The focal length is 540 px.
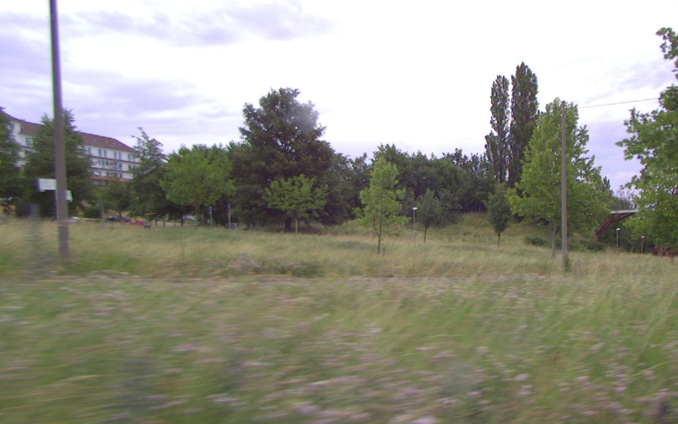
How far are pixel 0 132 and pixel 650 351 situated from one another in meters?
62.3

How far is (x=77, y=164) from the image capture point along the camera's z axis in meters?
58.5

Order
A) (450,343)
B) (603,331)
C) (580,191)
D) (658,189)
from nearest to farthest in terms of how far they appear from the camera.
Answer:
(450,343), (603,331), (580,191), (658,189)

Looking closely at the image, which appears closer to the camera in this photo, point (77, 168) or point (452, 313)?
point (452, 313)

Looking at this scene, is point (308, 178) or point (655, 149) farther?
point (308, 178)

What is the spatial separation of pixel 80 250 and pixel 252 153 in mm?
37041

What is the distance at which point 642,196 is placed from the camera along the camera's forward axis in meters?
49.5

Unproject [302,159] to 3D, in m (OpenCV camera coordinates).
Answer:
(-3.44, -5.02, 55.93)

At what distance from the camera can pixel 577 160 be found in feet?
126

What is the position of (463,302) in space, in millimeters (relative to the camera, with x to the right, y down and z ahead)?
(1398, 972, 5905)

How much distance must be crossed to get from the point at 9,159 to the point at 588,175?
50.1 m

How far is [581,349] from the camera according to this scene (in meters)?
3.74

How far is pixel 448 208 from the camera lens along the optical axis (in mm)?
76162

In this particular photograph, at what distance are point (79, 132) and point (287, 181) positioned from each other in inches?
1076

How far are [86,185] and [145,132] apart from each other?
406 inches

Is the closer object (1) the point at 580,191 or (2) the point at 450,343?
(2) the point at 450,343

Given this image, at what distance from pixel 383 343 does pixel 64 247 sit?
19.8 m

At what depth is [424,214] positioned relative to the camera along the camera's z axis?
182 feet

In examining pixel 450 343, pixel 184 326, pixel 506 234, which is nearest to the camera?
pixel 184 326

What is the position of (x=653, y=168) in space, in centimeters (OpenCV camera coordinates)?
(688, -94, 1121)

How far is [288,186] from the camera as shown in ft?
183

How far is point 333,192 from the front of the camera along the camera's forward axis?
185 ft

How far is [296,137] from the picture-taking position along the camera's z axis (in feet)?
188
